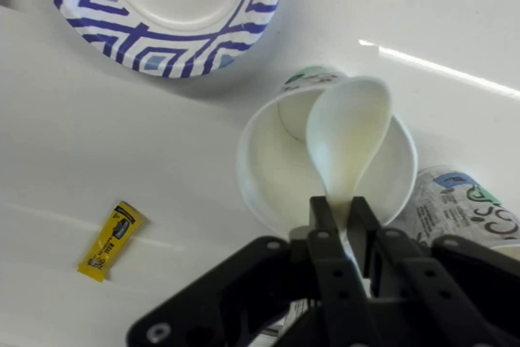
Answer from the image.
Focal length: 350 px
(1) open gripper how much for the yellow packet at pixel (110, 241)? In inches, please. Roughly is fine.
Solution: 1 inch
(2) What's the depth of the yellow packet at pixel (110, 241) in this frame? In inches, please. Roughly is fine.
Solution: 13 inches
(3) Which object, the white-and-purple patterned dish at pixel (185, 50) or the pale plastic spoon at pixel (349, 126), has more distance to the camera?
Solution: the white-and-purple patterned dish
